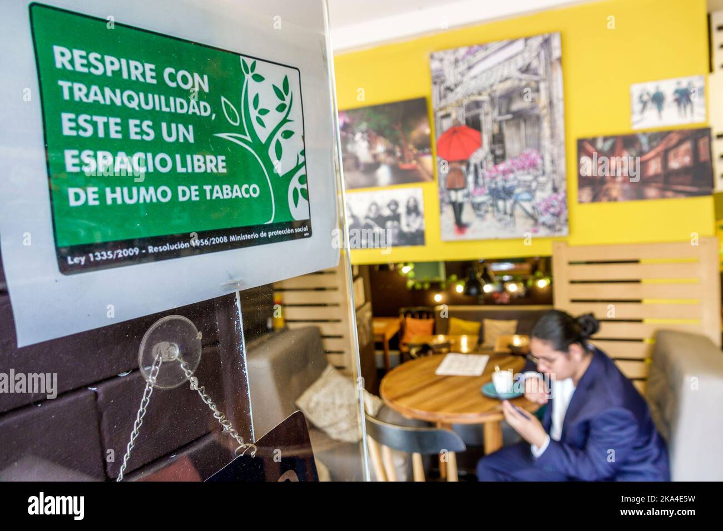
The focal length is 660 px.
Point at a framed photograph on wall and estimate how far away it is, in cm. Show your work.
Location: (500, 139)
Opposite edges: (500, 40), (501, 237)
Span in pixels = √((501 − 500)² + (237 − 40)²) = 197 px
Physical span ≈ 117.1 cm
Distance = focal length × physical span / span in pixels = 660 × 117.1 / 197 = 392.3 cm
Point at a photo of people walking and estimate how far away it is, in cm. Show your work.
Location: (668, 103)
Opposite edges: (631, 109), (705, 95)
Span in pixels = √((705 − 631)² + (109 − 95)²) = 75 px
Physical span ≈ 41.1 cm
Distance = focal length × physical span / span in pixels = 660 × 41.1 / 75 = 361.7 cm
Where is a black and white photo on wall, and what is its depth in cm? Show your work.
Location: (385, 218)
Opposite edges: (346, 221), (424, 214)
Span in pixels = √((424 − 346)² + (221 − 214)²) = 78 px
Physical span ≈ 50.6 cm
Distance = focal length × physical span / span in pixels = 660 × 50.6 / 78 = 428.2 cm
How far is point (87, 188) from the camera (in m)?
0.909
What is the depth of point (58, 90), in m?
0.894
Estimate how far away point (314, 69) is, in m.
1.146
